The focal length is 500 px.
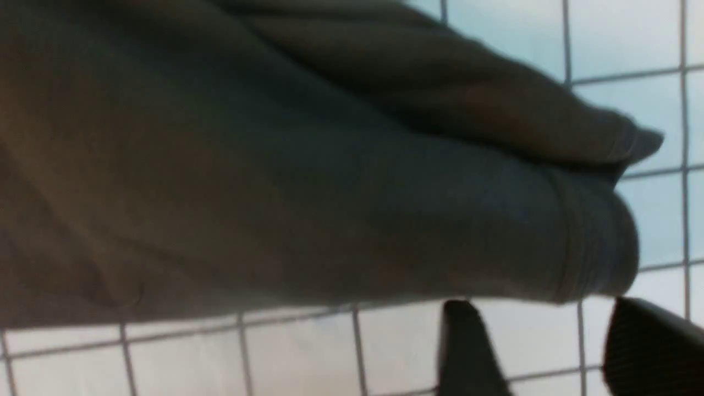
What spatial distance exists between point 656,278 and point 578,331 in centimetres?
3.9

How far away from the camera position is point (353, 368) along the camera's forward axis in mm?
211

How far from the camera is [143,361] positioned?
20.7 centimetres

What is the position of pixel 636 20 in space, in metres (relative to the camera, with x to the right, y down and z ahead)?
(0.108, -0.074, 0.198)

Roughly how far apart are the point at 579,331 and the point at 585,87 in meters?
0.102

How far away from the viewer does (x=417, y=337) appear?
0.691 ft

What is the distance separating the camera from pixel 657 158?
8.07 inches

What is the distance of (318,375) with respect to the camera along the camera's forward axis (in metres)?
0.211

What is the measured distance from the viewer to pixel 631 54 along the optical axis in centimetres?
19.9

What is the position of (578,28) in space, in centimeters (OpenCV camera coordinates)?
(8.5, -7.0, 19.7)

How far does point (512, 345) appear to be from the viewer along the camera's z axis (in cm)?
21.3

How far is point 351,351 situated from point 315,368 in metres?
0.017

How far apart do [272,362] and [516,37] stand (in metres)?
0.164

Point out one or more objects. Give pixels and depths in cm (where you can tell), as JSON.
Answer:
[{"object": "long-sleeved shirt", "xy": [275, 193]}, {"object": "white checkered tablecloth", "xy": [275, 357], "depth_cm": 20.9}]

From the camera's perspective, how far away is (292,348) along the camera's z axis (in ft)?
0.685
